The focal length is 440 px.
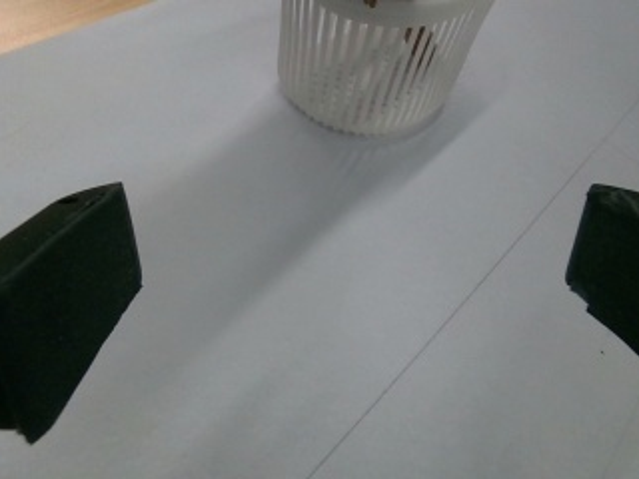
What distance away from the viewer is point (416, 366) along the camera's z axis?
20.3 cm

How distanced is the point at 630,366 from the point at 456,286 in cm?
9.6

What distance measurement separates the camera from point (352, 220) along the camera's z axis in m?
0.241

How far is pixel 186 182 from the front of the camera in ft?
0.784

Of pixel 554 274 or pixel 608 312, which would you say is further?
pixel 554 274

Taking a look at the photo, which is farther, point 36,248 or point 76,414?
point 76,414

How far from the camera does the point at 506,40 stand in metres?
0.358

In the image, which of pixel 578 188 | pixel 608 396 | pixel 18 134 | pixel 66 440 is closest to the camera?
pixel 66 440

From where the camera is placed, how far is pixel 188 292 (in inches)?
8.12

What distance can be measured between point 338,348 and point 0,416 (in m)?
0.155

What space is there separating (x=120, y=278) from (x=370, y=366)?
5.62 inches

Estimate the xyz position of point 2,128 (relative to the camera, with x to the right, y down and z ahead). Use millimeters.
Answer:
(-175, -61, 240)

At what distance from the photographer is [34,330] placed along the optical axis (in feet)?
0.200

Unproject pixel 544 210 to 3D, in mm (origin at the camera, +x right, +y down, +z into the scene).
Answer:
(139, -18, 265)

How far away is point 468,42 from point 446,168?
0.240 ft

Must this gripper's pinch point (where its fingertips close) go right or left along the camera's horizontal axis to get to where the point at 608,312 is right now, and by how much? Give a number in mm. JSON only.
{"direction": "right", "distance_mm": 47}

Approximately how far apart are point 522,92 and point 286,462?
30.1cm

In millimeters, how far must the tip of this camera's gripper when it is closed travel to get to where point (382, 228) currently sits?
137

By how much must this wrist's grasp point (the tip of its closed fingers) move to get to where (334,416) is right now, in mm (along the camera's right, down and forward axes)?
(0, 81, 78)

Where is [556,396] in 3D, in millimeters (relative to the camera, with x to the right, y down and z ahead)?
(113, 75, 204)

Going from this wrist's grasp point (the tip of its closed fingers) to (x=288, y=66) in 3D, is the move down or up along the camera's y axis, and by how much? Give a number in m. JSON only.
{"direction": "up", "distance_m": 0.098}

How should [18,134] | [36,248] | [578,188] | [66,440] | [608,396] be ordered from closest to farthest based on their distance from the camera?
[36,248]
[66,440]
[608,396]
[18,134]
[578,188]

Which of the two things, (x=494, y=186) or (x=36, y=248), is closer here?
(x=36, y=248)

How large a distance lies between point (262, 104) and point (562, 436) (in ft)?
0.803

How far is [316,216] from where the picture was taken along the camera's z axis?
0.239 m

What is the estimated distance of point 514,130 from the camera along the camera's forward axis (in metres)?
0.301

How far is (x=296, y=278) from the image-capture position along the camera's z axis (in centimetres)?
21.8
